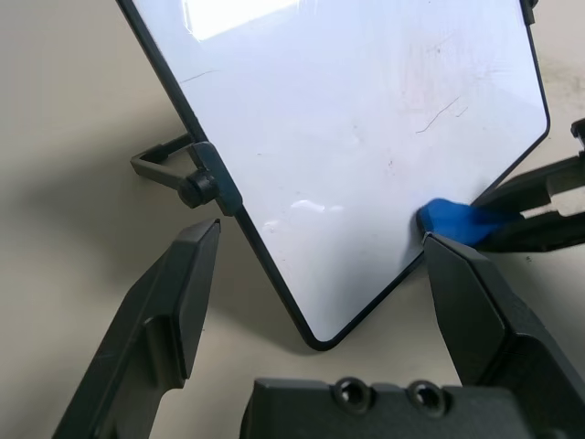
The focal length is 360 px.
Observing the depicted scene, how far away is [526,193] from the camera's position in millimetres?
213

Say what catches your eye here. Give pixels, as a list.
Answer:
- black side knob [196,187]
- whiteboard [346,138]

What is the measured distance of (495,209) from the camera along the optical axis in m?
0.224

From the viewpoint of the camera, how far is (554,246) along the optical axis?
0.196 metres

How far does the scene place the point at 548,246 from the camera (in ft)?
0.648
